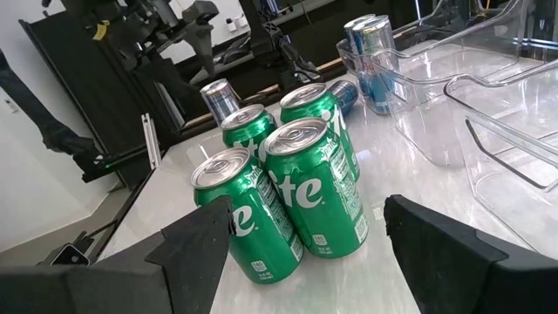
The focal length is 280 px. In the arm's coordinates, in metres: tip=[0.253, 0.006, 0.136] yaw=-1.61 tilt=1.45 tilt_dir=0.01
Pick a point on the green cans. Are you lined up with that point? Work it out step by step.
Green cans: pixel (288, 182)
Spot straight below the gripper: below the picture
Gap right in the picture ≈ -0.025 m
Gap up in the picture ≈ 0.093 m
Picture right, in the arm's axes = (cos(yaw), sin(yaw)) = (cos(-1.61), sin(-1.61)) = (-0.039, -0.999)
Picture up, in the arm's axes = (-sin(yaw), cos(yaw)) = (0.999, -0.039)
Move = gap right × picture right + gap up × picture up = -0.025 × (-0.039, -0.999) + 0.093 × (0.999, -0.039) = (0.094, 0.021) m
New position = tip + move = (0.253, 0.006) + (0.094, 0.021) = (0.347, 0.027) m
Length of the move = √(0.094² + 0.021²) = 0.096 m
Lined up (within 0.02 m)? 0.096 ≥ 0.02, so no
